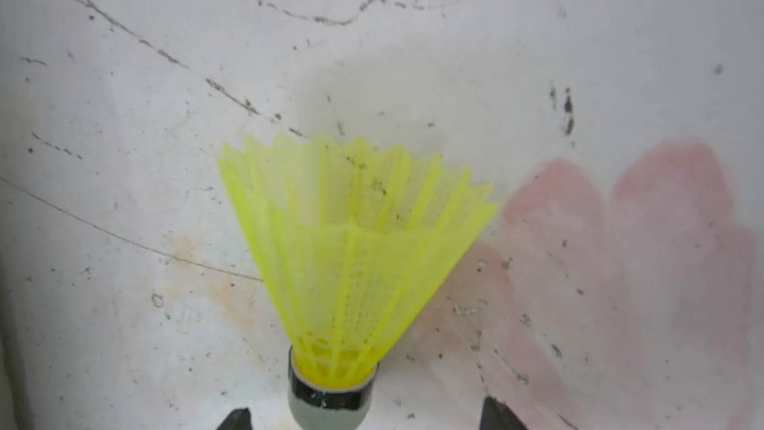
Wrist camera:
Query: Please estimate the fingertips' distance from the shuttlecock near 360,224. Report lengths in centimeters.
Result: 5.4cm
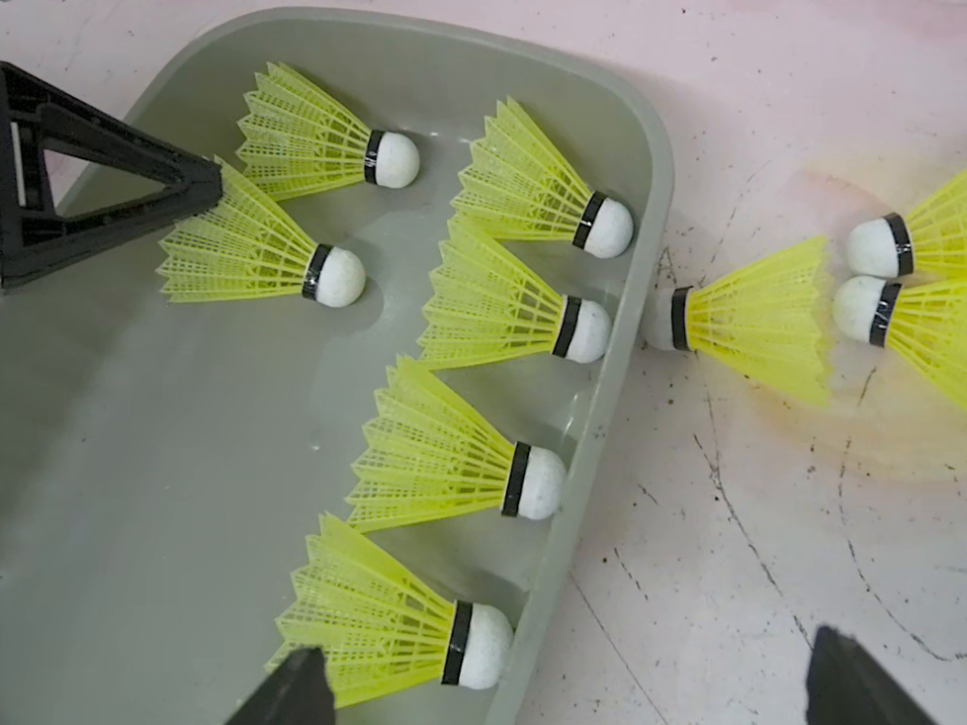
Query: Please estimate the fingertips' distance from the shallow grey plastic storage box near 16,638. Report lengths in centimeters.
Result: 30.0cm
